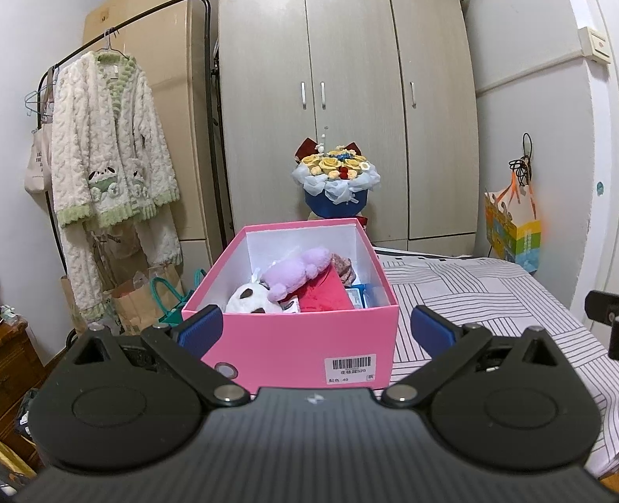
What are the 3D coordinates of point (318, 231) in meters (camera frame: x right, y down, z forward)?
(0.015, -0.036, 0.514)

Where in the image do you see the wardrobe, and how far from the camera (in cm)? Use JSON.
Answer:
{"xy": [350, 95], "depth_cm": 98.6}

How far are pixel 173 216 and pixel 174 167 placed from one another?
23.0cm

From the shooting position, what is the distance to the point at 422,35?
2.914 feet

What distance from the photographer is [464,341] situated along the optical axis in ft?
0.263

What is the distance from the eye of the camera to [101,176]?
30.25 inches

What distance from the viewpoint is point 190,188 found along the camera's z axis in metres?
1.201

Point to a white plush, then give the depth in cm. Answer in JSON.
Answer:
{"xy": [248, 299], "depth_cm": 35.8}

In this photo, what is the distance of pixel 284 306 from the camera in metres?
0.399

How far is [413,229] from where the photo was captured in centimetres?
116.9

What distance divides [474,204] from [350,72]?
762 millimetres

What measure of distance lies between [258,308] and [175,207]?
3.497 feet

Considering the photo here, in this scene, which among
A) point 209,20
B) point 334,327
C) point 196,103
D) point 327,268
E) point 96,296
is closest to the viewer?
point 334,327

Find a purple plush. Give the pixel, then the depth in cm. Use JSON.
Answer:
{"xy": [301, 268], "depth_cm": 40.1}

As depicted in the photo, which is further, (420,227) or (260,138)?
(420,227)

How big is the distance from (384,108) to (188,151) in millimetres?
833

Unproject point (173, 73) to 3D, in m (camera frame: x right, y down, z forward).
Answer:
(-0.600, -0.770, 1.012)

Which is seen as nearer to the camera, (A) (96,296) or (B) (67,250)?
(B) (67,250)

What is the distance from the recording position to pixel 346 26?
88.3cm

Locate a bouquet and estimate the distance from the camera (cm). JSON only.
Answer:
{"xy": [336, 181], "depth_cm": 82.2}

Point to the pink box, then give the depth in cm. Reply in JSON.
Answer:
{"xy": [295, 343], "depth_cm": 26.0}

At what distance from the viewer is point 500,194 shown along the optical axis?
0.822 m

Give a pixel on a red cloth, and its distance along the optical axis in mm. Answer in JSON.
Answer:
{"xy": [325, 297], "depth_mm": 391}
